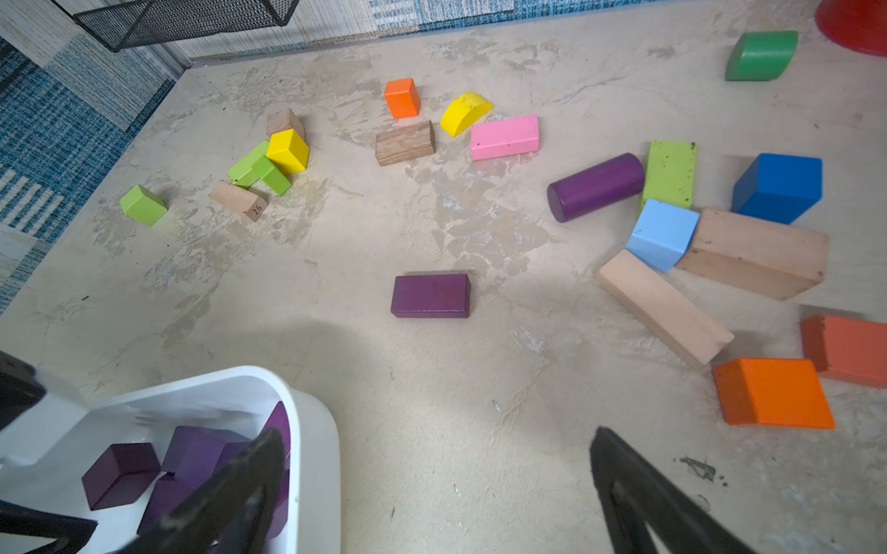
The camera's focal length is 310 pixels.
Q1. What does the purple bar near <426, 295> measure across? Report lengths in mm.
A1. Best guess: 31mm.

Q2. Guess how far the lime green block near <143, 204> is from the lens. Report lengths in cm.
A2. Looks like 38cm.

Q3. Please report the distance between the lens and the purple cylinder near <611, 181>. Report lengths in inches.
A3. Estimated at 9in.

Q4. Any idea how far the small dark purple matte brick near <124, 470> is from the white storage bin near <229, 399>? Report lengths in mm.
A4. That's roughly 95mm.

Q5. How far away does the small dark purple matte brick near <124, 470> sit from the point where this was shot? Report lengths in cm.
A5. Roughly 23cm from the viewpoint.

